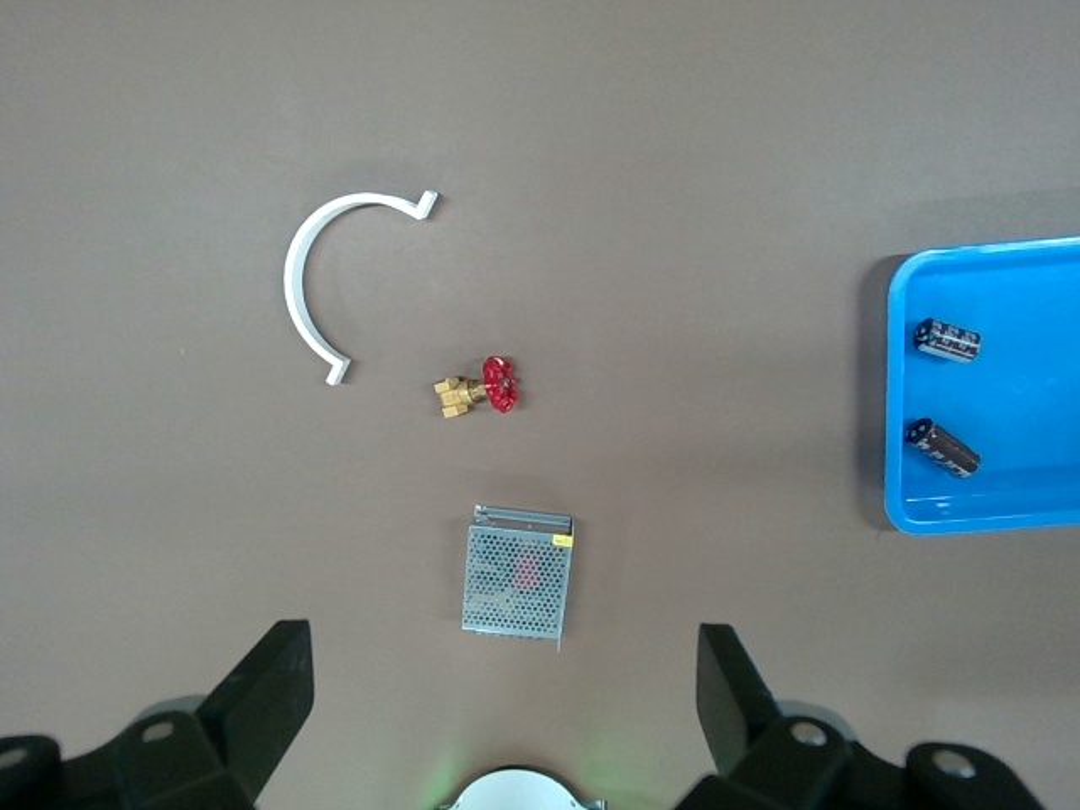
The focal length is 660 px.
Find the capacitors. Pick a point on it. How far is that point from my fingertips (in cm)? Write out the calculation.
Where the fingertips would meet: at (504, 659), depth ≈ 16.4 cm
Capacitors: at (945, 448), depth ≈ 59.9 cm
Forward = object depth - fingertip depth = 59.9 - 16.4 = 43.5 cm
Right of the fingertips ≈ 38.0 cm
Down from the fingertips ≈ -2.9 cm
Straight-line distance = sqrt(forward^2 + right^2 + down^2) = sqrt(43.5^2 + 38.0^2 + (-2.9)^2) = 57.8 cm
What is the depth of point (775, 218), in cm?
58.9
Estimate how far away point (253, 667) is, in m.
0.126
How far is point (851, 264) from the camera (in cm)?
59.6
